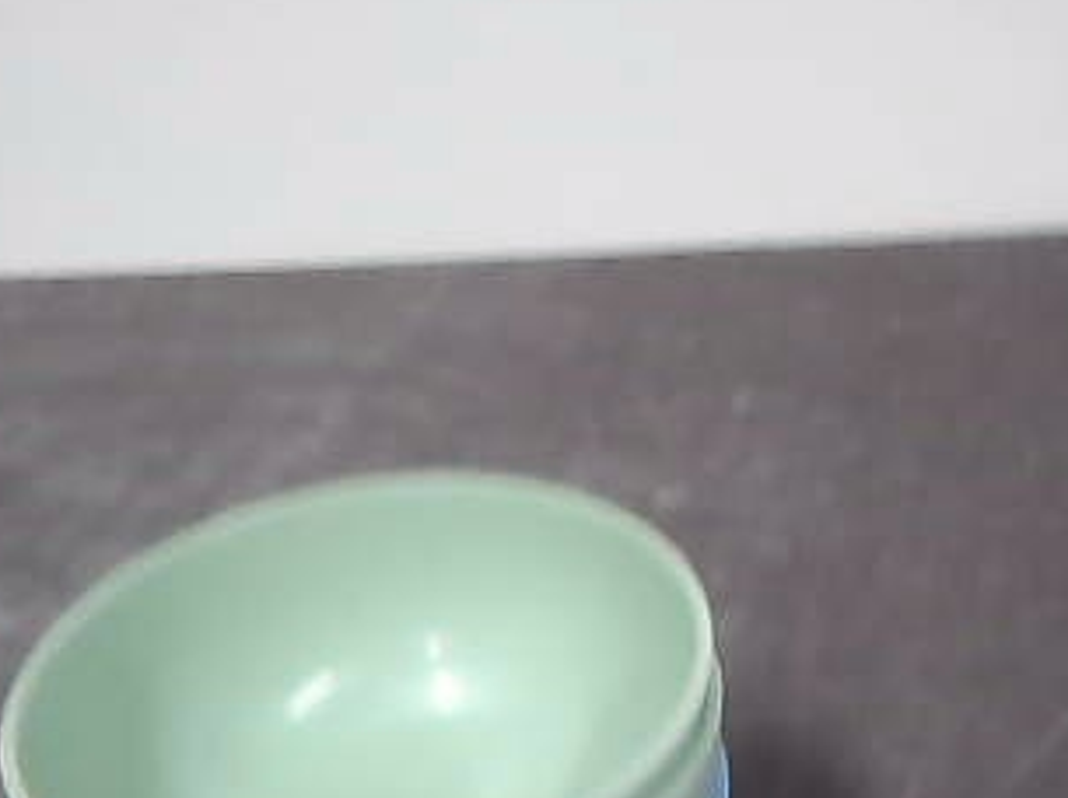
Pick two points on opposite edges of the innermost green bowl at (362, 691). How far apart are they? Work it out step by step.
Actual size ≈ 13.1 cm
Edges: (3, 740), (708, 652)
Size in the image = √((708 - 3)² + (740 - 652)²) = 710 px
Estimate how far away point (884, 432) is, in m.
0.56
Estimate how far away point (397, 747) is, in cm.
39.2
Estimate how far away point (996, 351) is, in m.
0.62
